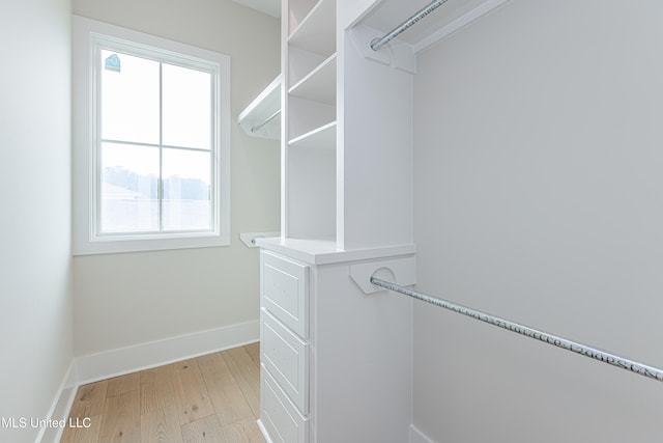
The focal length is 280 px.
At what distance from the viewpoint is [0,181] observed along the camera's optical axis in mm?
895

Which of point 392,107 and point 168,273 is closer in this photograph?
point 392,107

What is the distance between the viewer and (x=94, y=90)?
1.87m

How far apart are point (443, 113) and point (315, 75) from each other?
1.94ft

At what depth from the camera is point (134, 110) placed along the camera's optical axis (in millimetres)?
2027

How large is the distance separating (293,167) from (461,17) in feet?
3.09

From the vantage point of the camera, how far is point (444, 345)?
1.16 m

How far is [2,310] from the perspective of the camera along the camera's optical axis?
0.90 m

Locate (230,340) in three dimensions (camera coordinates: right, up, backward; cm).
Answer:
(-83, -98, -231)

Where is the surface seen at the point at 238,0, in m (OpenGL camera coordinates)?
(-0.76, 1.81, -2.29)

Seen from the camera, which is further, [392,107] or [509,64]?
[392,107]

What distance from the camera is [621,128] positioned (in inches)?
27.8

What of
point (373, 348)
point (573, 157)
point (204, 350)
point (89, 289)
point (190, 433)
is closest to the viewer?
point (573, 157)

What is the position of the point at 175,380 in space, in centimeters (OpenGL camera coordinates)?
(-104, -106, -187)

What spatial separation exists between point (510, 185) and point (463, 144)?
0.24 m

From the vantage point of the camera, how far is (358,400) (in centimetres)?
112

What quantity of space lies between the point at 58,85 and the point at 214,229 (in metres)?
1.24

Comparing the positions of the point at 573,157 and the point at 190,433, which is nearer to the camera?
the point at 573,157

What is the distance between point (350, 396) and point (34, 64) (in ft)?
6.21

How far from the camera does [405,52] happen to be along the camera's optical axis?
122 centimetres

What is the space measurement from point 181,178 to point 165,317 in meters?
1.06

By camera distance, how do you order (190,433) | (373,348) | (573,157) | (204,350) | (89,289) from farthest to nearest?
(204,350) → (89,289) → (190,433) → (373,348) → (573,157)

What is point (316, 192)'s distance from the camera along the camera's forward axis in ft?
5.13
